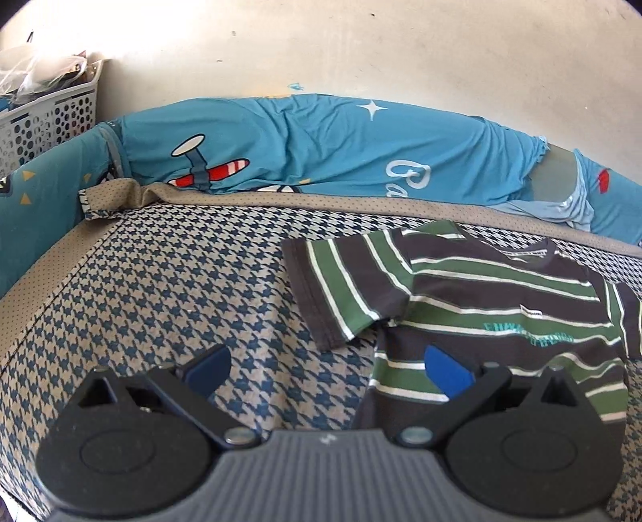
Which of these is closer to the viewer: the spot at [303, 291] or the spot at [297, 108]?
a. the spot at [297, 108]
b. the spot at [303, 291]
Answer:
b
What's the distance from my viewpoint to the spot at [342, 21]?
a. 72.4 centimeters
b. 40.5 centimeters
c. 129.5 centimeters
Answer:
b
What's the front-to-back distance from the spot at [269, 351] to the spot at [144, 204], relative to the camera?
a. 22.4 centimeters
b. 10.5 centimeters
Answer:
a
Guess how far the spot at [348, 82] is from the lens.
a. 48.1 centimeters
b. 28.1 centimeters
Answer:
a
